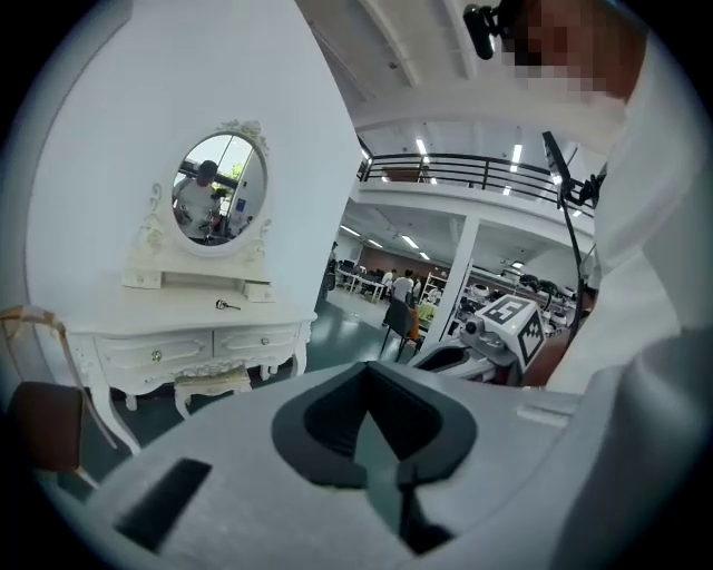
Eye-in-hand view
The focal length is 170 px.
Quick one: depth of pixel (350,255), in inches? 213.1 inches from the camera.
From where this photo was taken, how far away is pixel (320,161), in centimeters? Somewhere near 101.8 centimeters.
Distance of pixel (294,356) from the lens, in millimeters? 872 millimeters.
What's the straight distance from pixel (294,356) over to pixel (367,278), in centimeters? approx 484.0 centimeters
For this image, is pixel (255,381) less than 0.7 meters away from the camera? Nope
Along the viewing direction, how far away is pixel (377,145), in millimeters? The camera is 3489 millimeters from pixel (377,145).
